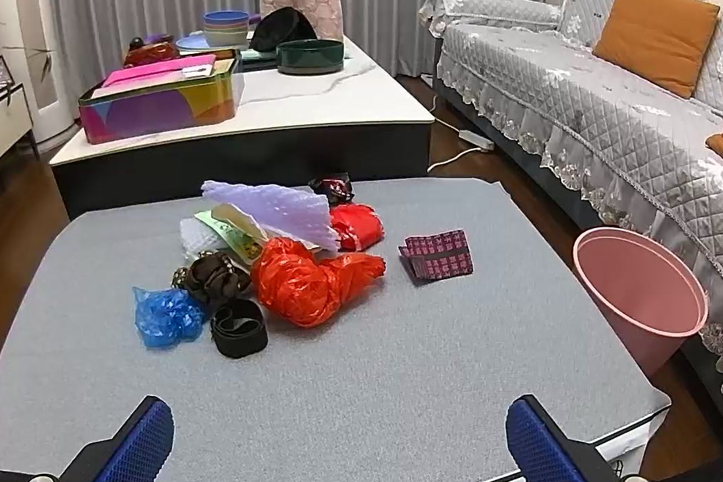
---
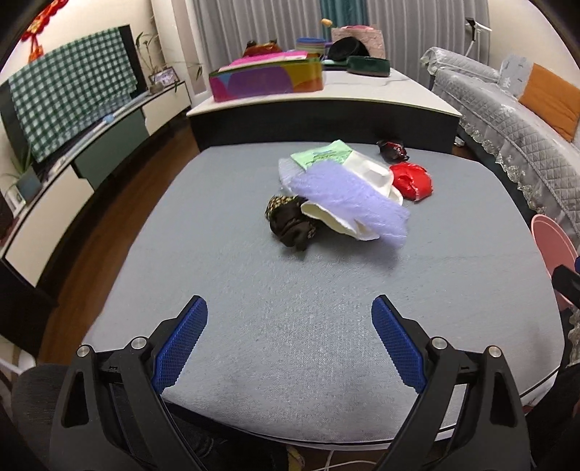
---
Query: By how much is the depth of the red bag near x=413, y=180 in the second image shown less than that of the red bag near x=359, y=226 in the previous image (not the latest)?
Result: 209 mm
